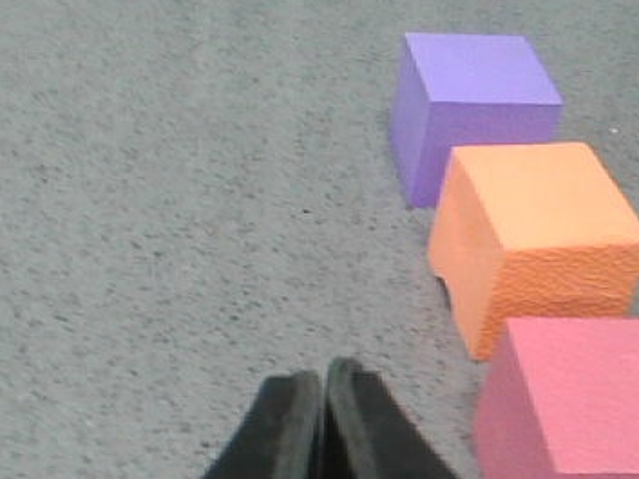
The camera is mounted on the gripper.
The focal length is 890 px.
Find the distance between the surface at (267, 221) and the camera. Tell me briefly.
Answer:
The camera sees the surface at (267, 221) at a depth of 0.404 metres.
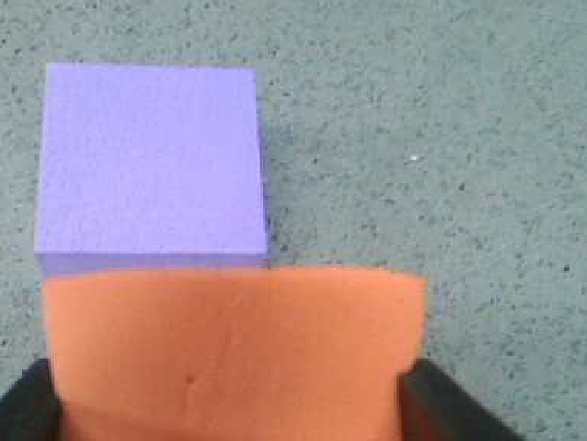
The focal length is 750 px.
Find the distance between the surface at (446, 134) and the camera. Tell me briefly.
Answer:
The camera sees the surface at (446, 134) at a depth of 0.299 metres.
